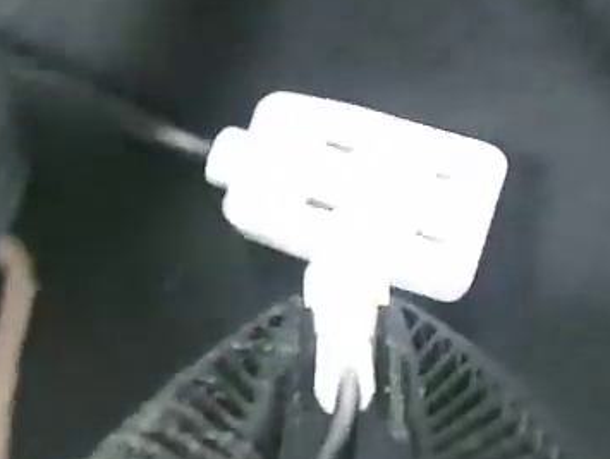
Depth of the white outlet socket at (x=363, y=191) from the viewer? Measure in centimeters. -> 16.3 cm
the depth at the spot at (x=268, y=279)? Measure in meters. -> 0.180 m
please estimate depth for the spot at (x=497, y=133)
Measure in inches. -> 6.5 in
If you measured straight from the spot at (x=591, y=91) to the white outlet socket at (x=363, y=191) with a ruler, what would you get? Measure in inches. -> 2.1 in
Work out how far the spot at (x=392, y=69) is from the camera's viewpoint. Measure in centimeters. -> 16.9 cm
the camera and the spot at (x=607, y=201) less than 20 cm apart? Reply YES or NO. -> YES
